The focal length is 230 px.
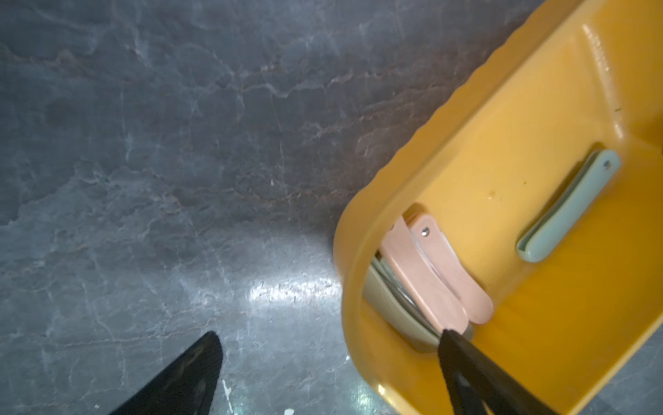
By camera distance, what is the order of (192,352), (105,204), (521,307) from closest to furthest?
(192,352) → (105,204) → (521,307)

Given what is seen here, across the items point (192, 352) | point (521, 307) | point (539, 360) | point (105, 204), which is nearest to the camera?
point (192, 352)

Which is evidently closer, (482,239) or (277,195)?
(277,195)

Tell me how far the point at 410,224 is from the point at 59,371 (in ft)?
0.687

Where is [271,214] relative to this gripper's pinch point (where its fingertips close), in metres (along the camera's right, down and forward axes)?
(-0.033, -0.048, 0.038)

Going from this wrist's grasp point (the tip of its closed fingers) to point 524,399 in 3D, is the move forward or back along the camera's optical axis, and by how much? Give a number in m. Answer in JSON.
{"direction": "back", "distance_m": 0.035}

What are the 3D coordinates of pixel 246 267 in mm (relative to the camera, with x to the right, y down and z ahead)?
(-48, 31, 136)

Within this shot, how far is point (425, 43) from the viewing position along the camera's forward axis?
133 millimetres

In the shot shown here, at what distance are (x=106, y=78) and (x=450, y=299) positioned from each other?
0.215 meters

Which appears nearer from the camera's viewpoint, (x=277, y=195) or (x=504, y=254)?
(x=277, y=195)

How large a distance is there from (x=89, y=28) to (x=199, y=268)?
11.3 centimetres

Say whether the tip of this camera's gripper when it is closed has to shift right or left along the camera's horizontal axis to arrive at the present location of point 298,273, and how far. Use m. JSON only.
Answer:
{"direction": "left", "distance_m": 0.019}

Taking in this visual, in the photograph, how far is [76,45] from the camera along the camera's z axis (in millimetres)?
100

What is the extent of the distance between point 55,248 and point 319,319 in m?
0.143

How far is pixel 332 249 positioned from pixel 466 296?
9.9cm

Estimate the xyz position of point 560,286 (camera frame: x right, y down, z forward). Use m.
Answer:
(0.153, 0.047, 0.153)

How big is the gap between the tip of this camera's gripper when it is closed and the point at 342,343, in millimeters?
76

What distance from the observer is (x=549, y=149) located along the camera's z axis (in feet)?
0.533

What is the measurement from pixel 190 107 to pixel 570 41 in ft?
0.756

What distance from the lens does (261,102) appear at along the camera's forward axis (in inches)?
4.73

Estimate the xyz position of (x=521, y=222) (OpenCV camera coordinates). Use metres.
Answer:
(0.142, 0.009, 0.170)

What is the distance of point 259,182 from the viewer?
0.128 meters

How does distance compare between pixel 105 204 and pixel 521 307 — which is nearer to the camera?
pixel 105 204

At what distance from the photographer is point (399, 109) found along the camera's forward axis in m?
0.137

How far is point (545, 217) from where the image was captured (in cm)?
16.9

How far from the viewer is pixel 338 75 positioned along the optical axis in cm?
12.6

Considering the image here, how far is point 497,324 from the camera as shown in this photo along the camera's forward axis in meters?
0.165
